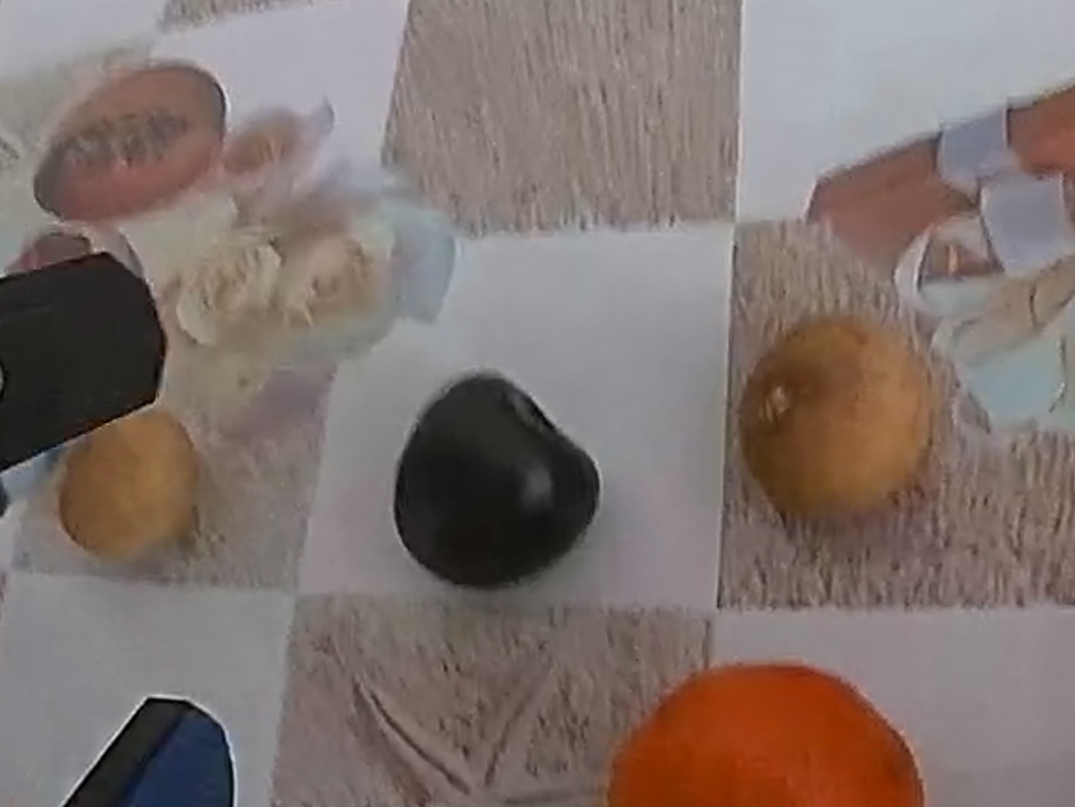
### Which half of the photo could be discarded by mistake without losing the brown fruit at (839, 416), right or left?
left

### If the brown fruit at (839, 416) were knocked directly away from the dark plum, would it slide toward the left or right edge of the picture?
right

